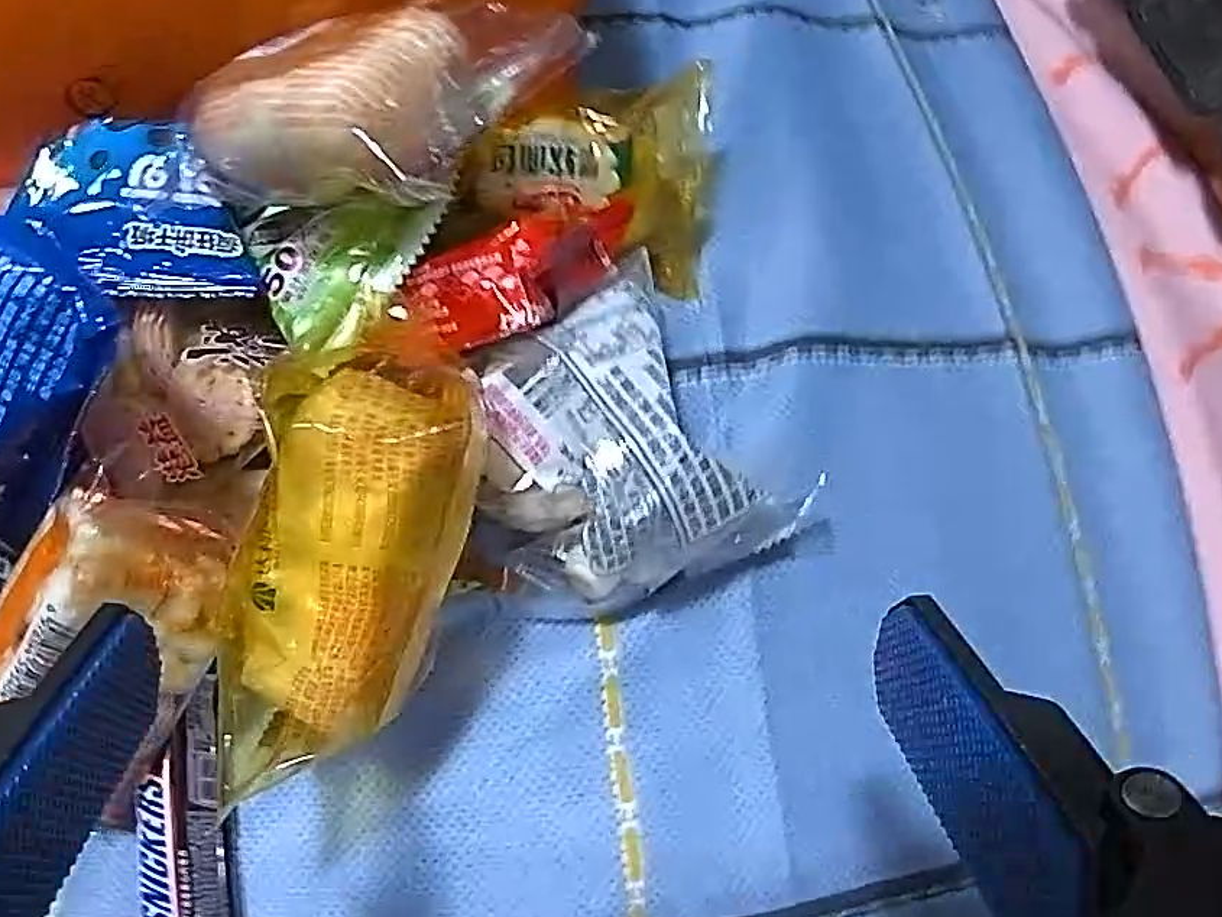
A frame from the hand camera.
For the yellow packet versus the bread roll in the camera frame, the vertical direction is down.
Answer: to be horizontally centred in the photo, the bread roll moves right.
